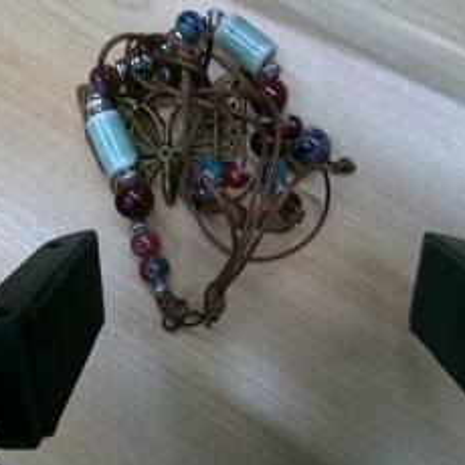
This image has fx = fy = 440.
(1) What does the pale blue bead @ [108, 132] measure lengthwise in centimeters?
Solution: about 1.5 cm
(2) Estimate how far the beaded jewellery @ [189, 126] lies from the pale blue bead @ [108, 132] in the physical scene. (Unit: centimeters)
Solution: about 2.0 cm
